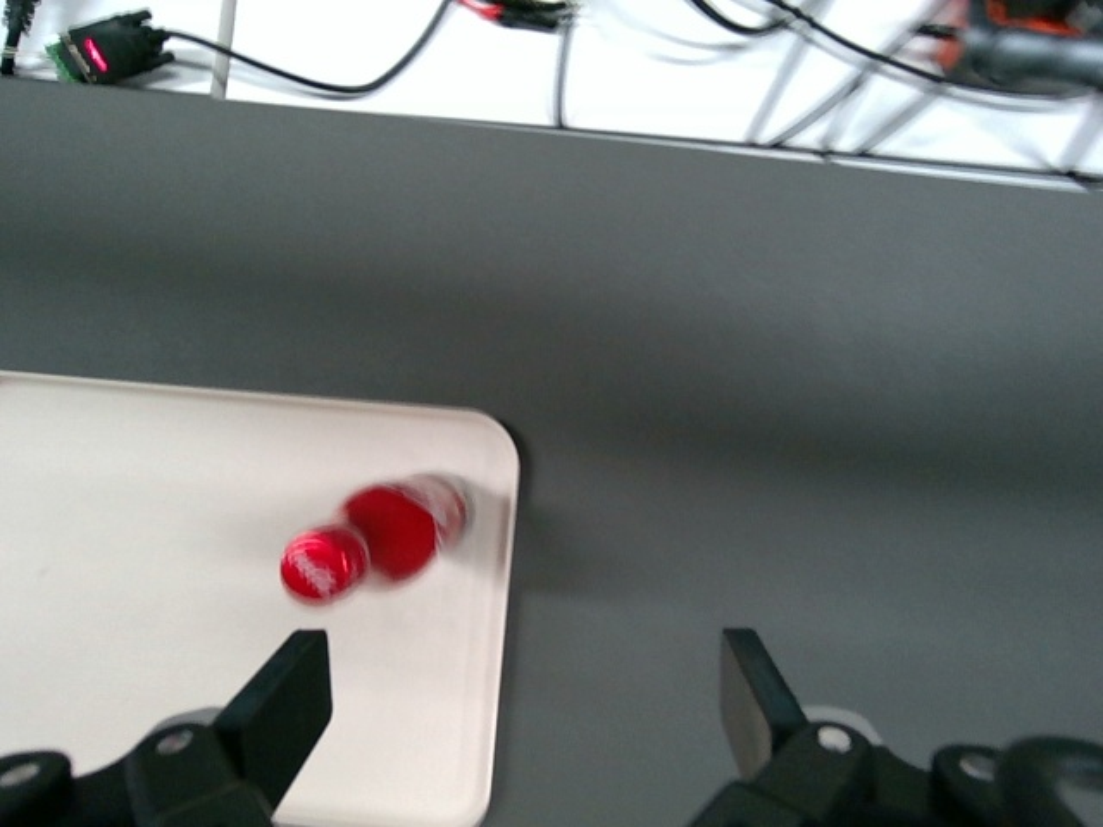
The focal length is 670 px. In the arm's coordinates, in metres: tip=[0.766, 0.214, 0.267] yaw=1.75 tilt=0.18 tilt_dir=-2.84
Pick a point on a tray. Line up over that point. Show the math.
Tray: at (157, 519)
Where the gripper would land: (558, 518)
Error right in the picture ≈ -0.266 m
Error up in the picture ≈ 0.005 m
Picture right, in the arm's axes = (cos(yaw), sin(yaw)) = (cos(1.75), sin(1.75)) = (-0.178, 0.984)
Picture up, in the arm's axes = (-sin(yaw), cos(yaw)) = (-0.984, -0.178)
Move = error right * picture right + error up * picture up = -0.266 * (-0.178, 0.984) + 0.005 * (-0.984, -0.178) = (0.042, -0.263) m
Goal = tip + move = (0.766, 0.214) + (0.042, -0.263) = (0.808, -0.049) m
Distance to move = sqrt(0.042^2 + (-0.263)^2) = 0.266 m
Lined up before the move (within 0.02 m)? 0.266 >= 0.02, so no
